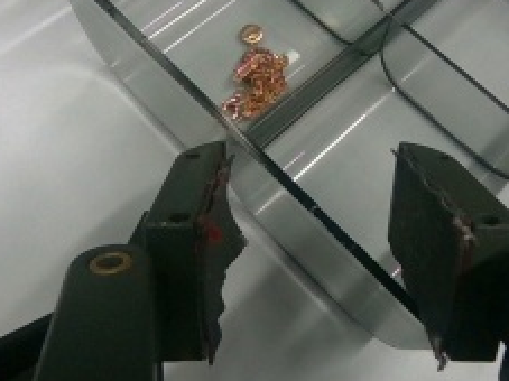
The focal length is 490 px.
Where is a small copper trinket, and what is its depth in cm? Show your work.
Location: (258, 77)
Edge pixels: (234, 69), (286, 82)
Span in the image = √((286 - 234)² + (82 - 69)²) = 54 px
Actual span ≈ 1.6 cm
Depth = focal length · actual span / span in the image = 490 · 1.6 / 54 = 14.5 cm
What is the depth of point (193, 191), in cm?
7.8
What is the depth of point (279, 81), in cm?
14.8
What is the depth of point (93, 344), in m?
0.054
